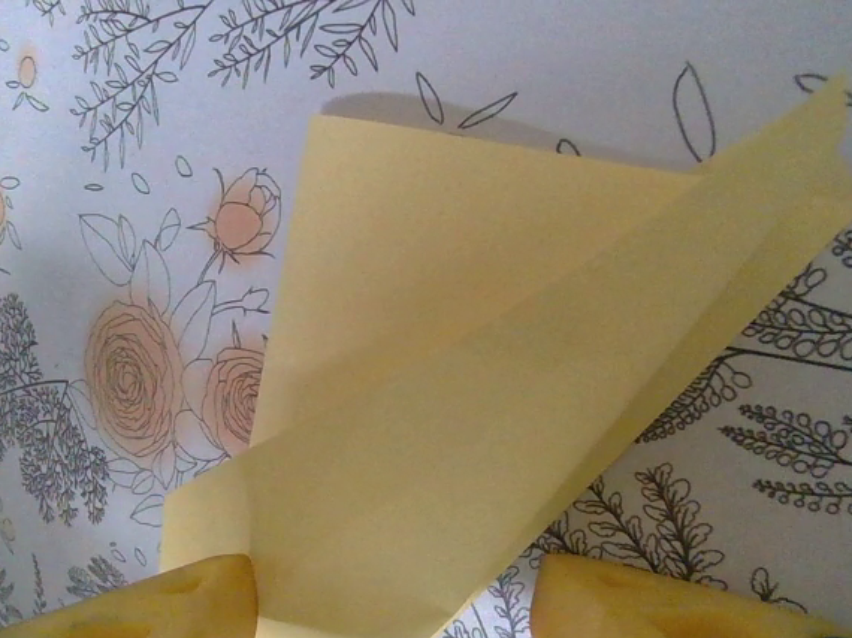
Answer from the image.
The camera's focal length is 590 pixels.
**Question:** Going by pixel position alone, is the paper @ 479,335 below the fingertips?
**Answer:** No.

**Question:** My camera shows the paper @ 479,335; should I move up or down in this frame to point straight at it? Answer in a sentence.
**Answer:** Per the wrist feed, pointing the jaws at the paper @ 479,335 needs a move up.

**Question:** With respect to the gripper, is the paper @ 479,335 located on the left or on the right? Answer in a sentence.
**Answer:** In the photo, the paper @ 479,335 is found to the right of the gripper.

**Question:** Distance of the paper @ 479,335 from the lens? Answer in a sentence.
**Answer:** Measured from the camera, the paper @ 479,335 is 8.8 cm away.

